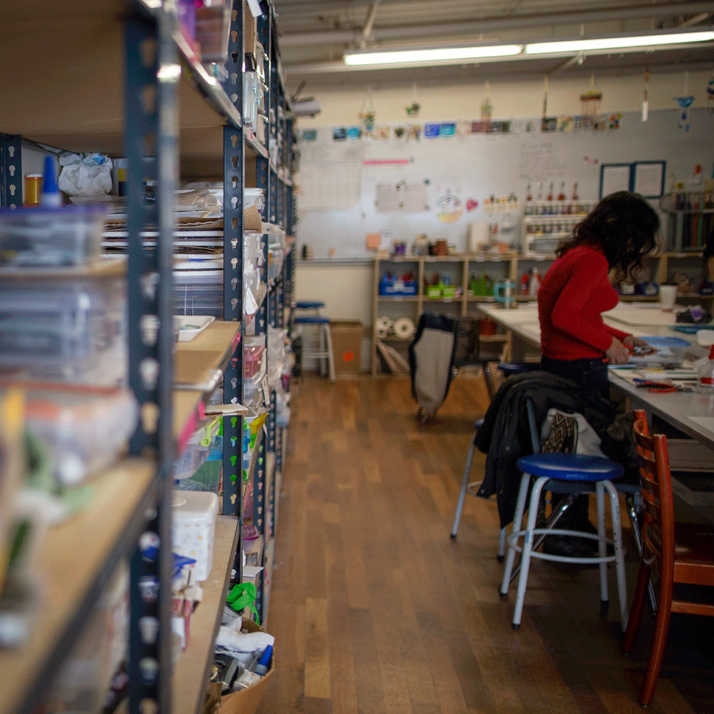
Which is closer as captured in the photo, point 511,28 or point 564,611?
point 564,611

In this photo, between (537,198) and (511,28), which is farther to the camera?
(537,198)

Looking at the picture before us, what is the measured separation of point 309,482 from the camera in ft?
11.9

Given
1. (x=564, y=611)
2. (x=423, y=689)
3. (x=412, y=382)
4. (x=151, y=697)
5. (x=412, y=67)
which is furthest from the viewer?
(x=412, y=67)

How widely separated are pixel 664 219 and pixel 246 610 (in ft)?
20.0

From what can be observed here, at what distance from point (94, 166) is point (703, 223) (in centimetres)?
604

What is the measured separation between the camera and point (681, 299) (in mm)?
6238

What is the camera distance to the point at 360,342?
21.0ft

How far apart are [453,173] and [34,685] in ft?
21.3

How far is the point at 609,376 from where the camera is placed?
270 cm

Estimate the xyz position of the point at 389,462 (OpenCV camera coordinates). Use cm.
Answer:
(20, 64, 396)

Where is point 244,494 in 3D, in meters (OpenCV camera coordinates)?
(-0.30, 0.37, 1.74)

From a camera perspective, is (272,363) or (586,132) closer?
(272,363)

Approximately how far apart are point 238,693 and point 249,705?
131mm

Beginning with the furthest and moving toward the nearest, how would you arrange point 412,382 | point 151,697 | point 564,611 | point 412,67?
point 412,67 → point 412,382 → point 564,611 → point 151,697

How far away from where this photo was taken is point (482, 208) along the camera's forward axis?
6480 millimetres

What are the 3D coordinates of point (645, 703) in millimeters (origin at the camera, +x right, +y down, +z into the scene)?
(822, 988, 1854)

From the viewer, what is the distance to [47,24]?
71 centimetres

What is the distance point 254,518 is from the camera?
7.14 feet

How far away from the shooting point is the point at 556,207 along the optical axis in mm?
6328

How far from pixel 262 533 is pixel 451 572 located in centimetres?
85

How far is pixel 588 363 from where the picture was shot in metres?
2.71

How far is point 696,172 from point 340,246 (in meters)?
3.51
